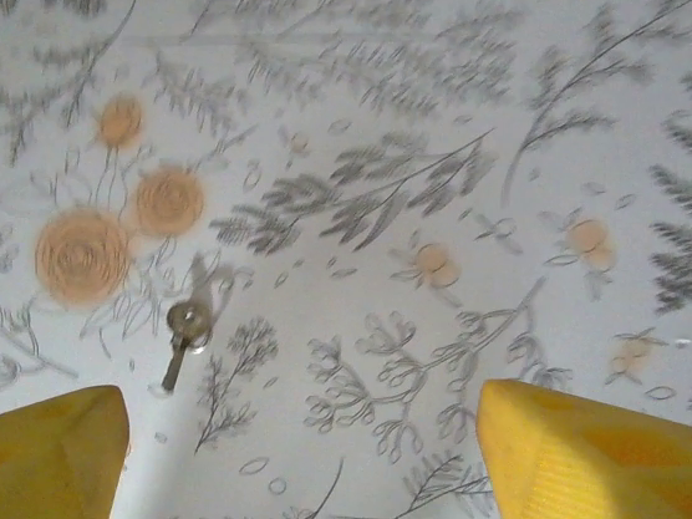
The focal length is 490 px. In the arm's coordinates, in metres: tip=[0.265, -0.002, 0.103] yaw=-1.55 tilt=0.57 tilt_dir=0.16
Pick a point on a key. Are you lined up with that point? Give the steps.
Key: at (182, 340)
Where the gripper would land: (322, 346)
Gap right in the picture ≈ -0.054 m
Gap up in the picture ≈ 0.003 m
Picture right, in the arm's axes = (cos(yaw), sin(yaw)) = (cos(-1.55), sin(-1.55)) = (0.021, -1.000)
Picture up, in the arm's axes = (-sin(yaw), cos(yaw)) = (1.000, 0.021)
Move = gap right * picture right + gap up * picture up = -0.054 * (0.021, -1.000) + 0.003 * (1.000, 0.021) = (0.002, 0.054) m
New position = tip + move = (0.265, -0.002) + (0.002, 0.054) = (0.267, 0.052) m
Length of the move = sqrt(0.002^2 + 0.054^2) = 0.054 m
Lined up (within 0.02 m)? 0.054 >= 0.02, so no
